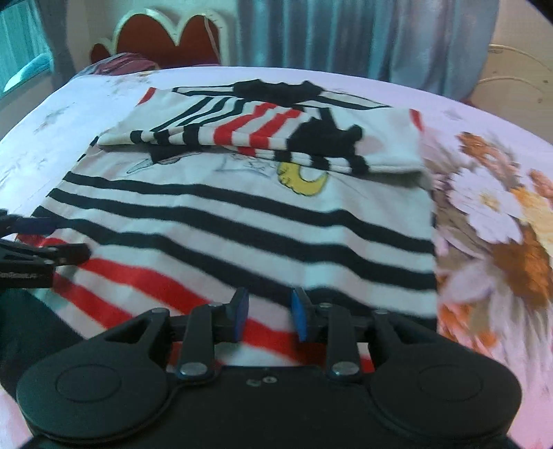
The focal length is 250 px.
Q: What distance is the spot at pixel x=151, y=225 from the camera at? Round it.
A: 19 centimetres
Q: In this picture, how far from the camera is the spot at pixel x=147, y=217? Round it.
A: 20 centimetres
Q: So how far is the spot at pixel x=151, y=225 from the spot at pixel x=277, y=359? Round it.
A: 14 centimetres
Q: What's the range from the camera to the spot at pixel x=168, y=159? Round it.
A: 26 centimetres
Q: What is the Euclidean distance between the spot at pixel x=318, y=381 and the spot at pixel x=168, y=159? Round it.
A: 27 centimetres
